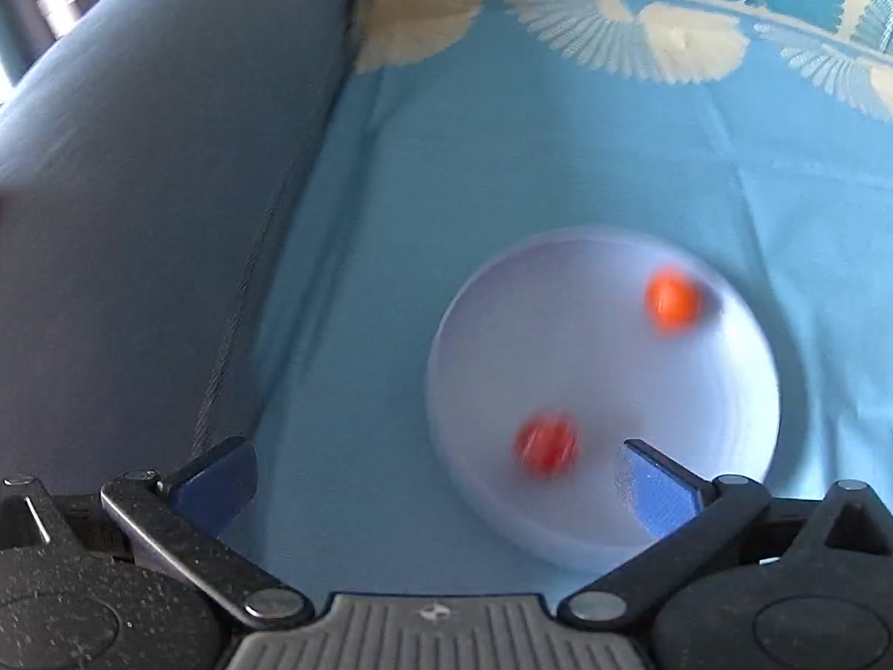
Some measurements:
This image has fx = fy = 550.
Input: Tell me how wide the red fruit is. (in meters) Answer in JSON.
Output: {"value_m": 0.031}
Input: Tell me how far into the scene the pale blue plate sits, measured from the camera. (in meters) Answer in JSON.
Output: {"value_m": 0.270}
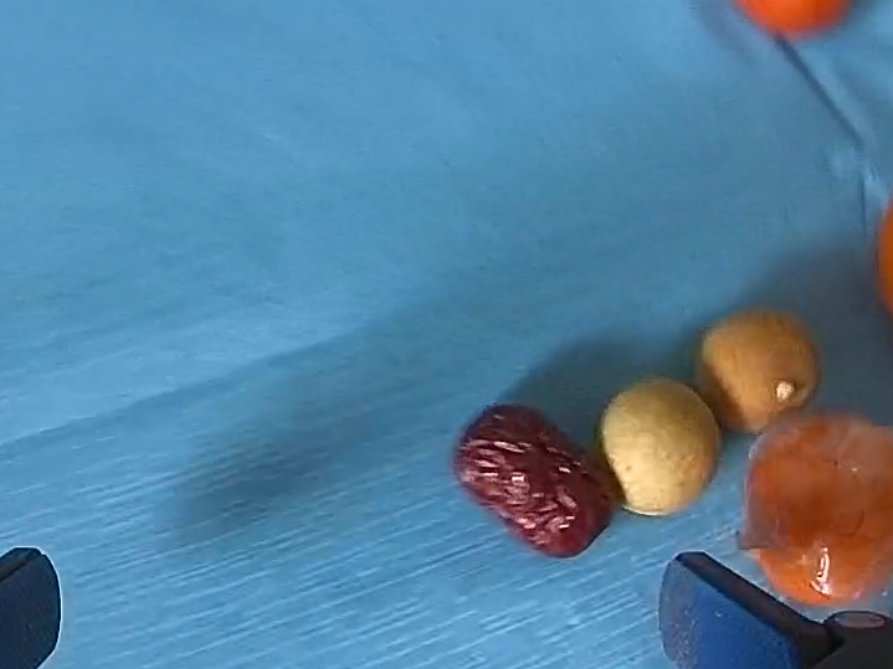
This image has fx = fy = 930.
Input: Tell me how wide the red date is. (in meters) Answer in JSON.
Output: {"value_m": 0.020}
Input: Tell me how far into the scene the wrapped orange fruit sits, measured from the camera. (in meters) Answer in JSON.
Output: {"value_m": 0.148}
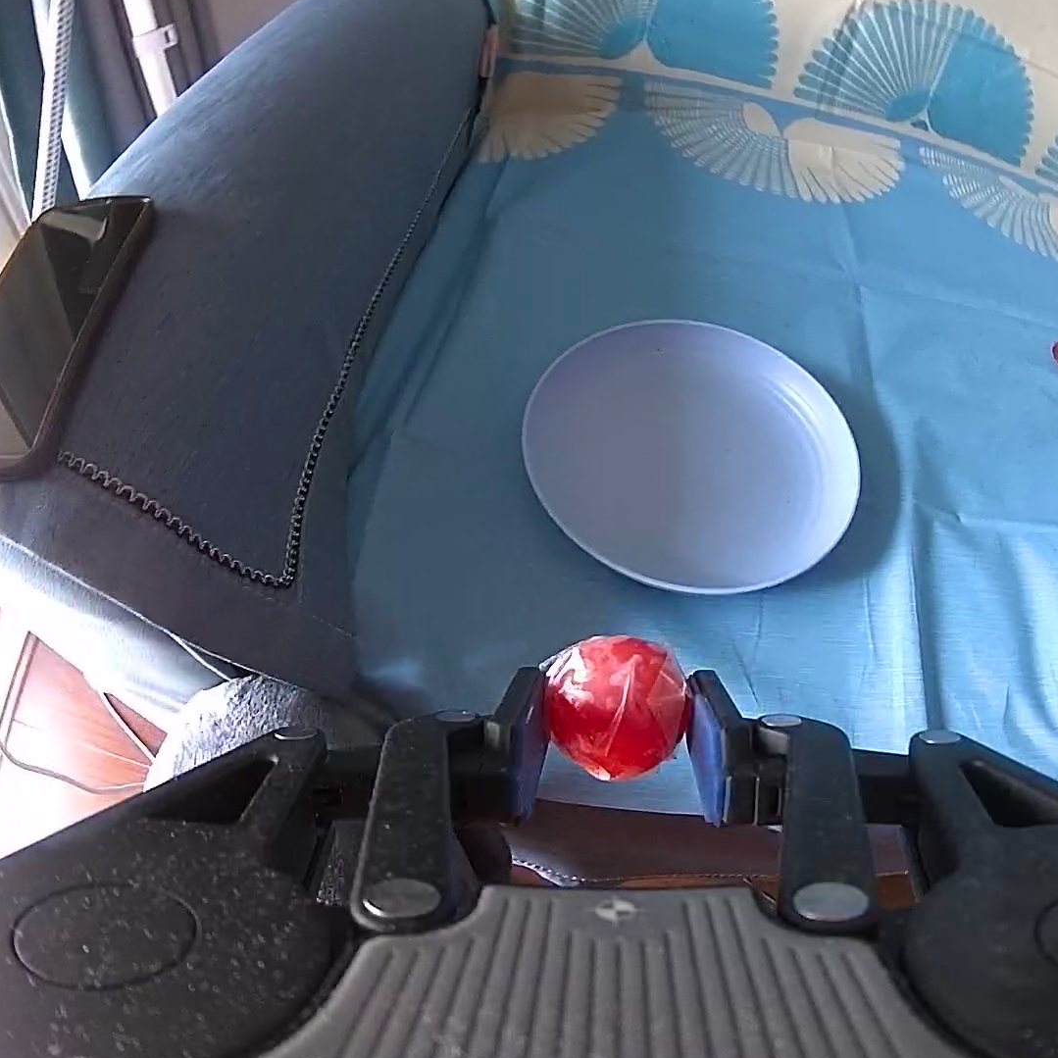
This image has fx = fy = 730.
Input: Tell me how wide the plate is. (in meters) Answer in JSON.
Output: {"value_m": 0.196}
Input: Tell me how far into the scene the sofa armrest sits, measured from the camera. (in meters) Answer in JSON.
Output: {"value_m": 0.310}
